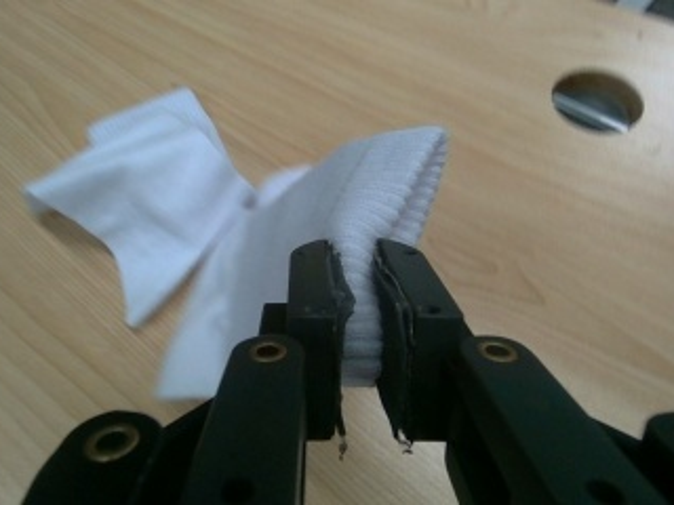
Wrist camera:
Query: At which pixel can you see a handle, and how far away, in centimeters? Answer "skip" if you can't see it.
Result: skip
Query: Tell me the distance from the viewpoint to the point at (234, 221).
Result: ~23.3 centimetres
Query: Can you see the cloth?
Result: yep
